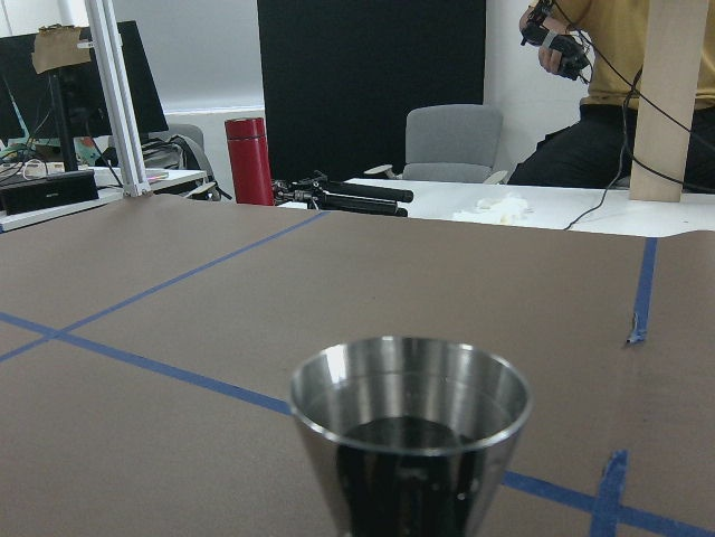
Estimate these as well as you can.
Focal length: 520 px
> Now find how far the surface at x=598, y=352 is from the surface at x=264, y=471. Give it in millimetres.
223
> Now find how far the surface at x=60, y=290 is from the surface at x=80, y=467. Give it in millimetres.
299
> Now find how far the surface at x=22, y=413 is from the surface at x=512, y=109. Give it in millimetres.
2363
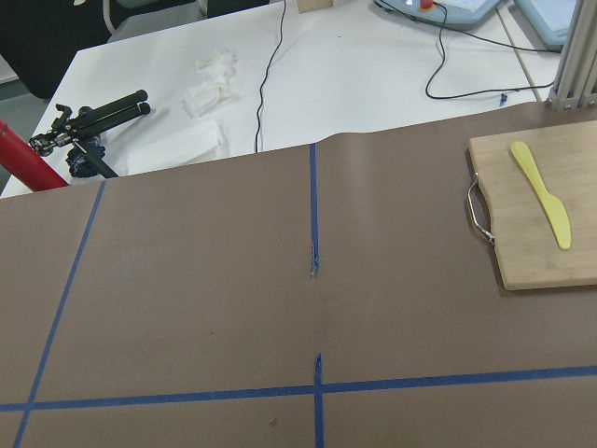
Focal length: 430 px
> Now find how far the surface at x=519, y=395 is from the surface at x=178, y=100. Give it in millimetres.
952
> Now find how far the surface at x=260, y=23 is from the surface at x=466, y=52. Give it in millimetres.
564
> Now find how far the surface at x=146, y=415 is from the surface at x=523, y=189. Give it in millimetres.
557
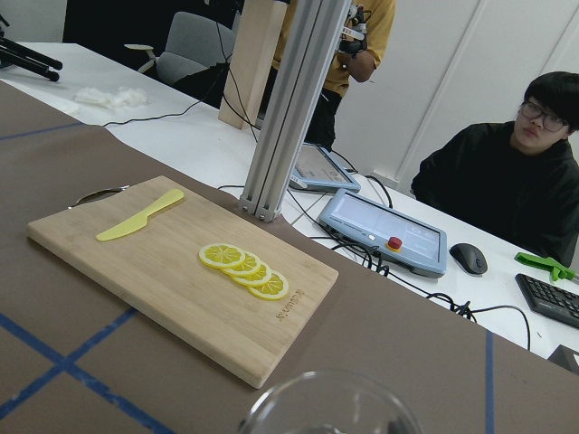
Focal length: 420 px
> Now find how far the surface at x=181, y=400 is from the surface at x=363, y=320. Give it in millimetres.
265
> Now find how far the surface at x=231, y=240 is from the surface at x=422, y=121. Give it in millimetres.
2051
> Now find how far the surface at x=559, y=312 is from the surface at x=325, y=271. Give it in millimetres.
658
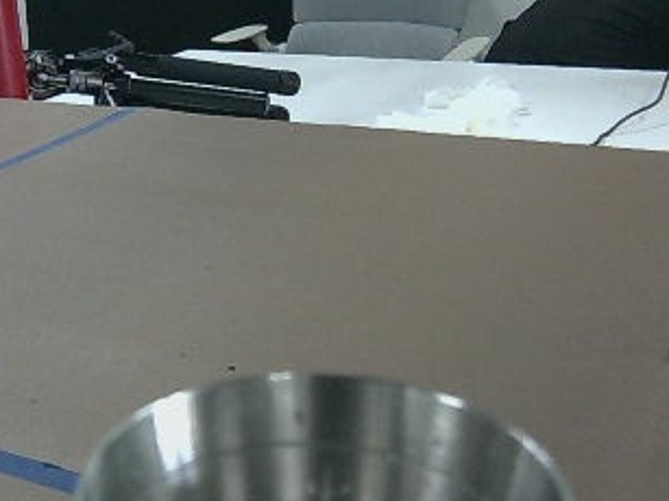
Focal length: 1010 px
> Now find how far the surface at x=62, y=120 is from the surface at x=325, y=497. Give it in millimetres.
522
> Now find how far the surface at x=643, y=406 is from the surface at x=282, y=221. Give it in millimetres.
218
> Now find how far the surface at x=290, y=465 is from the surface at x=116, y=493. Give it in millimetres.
43
